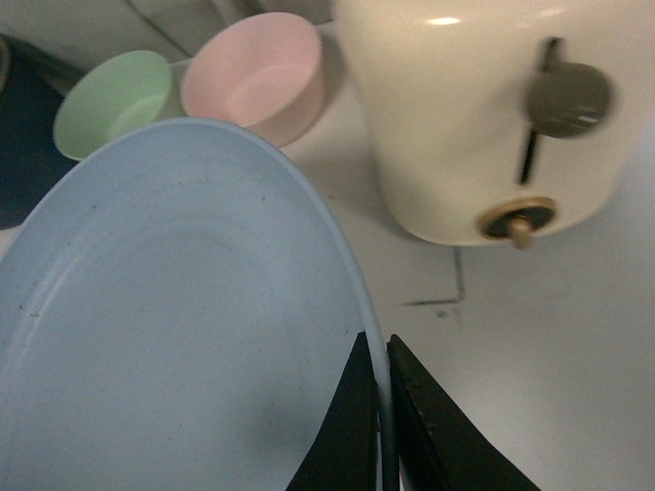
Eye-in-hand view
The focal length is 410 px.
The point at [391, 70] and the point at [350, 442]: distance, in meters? 0.118 meters.
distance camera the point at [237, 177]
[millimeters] 148 millimeters.
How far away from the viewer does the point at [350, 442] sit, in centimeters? 6.6 centimeters.
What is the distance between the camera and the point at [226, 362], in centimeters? 13.7 centimeters.
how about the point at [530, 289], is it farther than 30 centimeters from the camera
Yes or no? No.
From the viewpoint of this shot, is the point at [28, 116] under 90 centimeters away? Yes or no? Yes.
